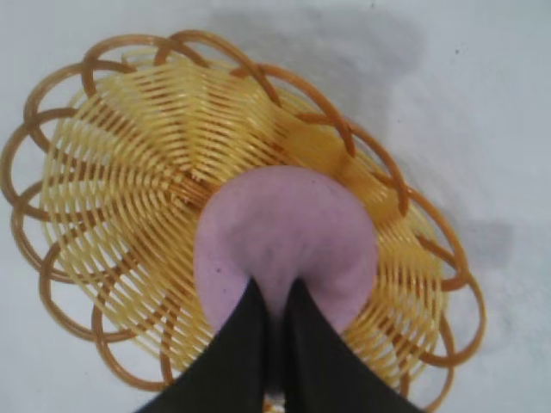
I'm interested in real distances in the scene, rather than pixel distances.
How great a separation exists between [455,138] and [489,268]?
5.5cm

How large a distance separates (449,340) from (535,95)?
0.331 feet

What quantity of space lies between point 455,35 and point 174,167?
11.9 centimetres

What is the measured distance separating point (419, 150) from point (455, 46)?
4.0 cm

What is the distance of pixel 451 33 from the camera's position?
16.4 cm

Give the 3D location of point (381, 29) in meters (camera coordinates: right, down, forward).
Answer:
(0.038, -0.062, 0.165)

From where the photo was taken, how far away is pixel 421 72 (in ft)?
0.547

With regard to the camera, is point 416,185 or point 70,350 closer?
point 416,185

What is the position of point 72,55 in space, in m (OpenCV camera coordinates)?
(-0.083, -0.057, 0.179)

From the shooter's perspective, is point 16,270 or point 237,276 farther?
point 16,270

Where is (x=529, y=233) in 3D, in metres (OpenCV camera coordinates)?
(0.099, 0.014, 0.176)

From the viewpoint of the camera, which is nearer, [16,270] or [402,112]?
[402,112]

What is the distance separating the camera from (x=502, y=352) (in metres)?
0.186

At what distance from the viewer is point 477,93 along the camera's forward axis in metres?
0.167

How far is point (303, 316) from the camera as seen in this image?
0.098 meters

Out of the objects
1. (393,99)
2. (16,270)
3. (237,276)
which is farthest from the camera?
(16,270)

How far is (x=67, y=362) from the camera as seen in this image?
0.238 metres

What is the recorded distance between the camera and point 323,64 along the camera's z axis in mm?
169

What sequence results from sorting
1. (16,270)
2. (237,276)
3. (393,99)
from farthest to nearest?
(16,270)
(393,99)
(237,276)

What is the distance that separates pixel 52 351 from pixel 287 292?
18.5 centimetres

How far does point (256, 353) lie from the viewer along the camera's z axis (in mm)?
84

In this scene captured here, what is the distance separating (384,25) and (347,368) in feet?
0.427

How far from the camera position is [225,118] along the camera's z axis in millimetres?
173
